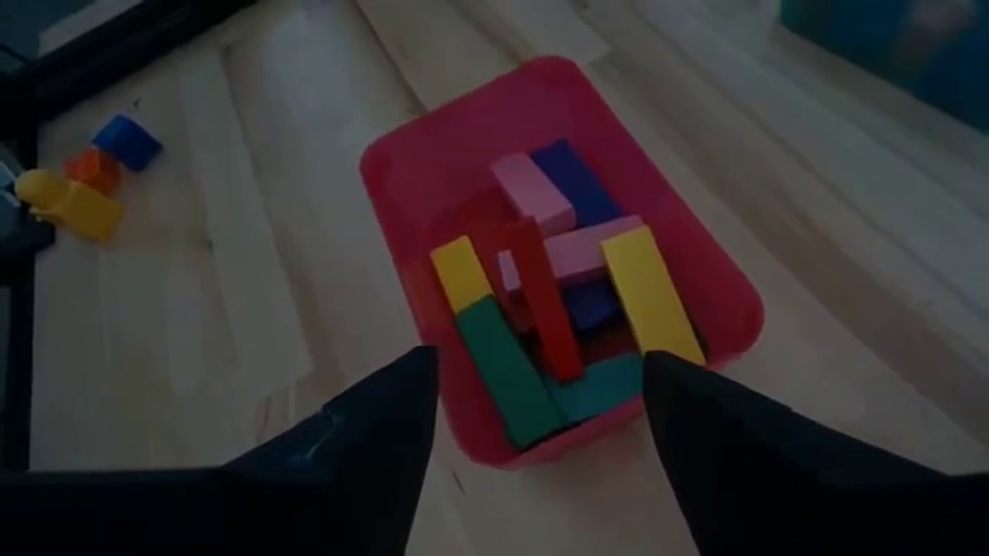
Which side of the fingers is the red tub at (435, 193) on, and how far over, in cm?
It's 5.0 cm to the left.

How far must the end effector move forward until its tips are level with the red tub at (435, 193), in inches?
Estimated 8.2 in.

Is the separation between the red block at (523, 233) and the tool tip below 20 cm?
yes

